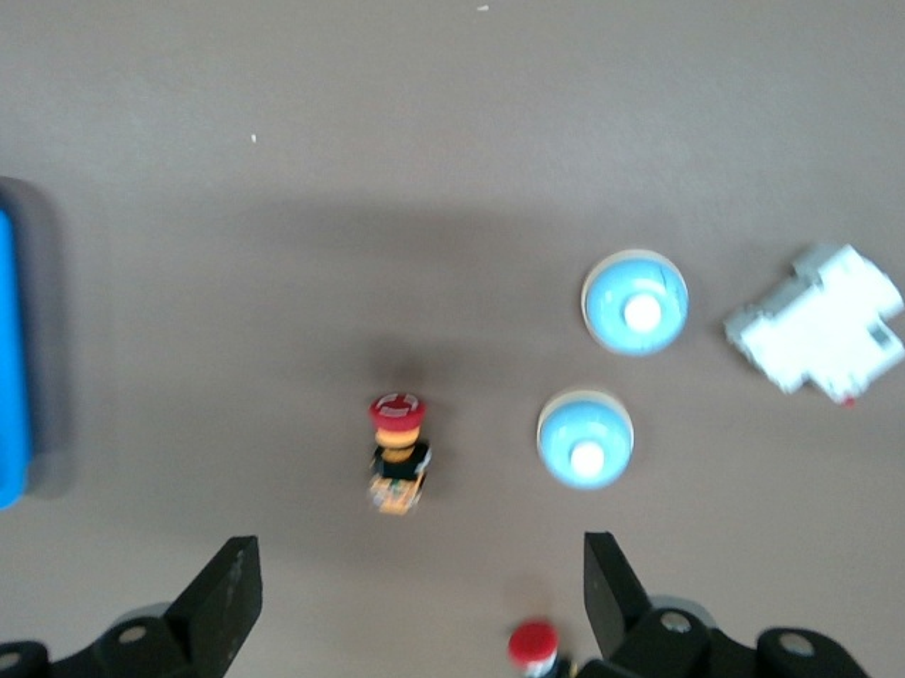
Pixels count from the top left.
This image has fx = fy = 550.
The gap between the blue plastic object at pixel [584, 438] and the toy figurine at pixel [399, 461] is 7.5 cm.
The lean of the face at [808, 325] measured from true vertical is 88°.
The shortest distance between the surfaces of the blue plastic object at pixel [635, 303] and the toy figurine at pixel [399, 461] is 11.9 cm.
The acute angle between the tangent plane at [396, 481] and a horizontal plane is 4°.
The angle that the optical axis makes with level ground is 73°.
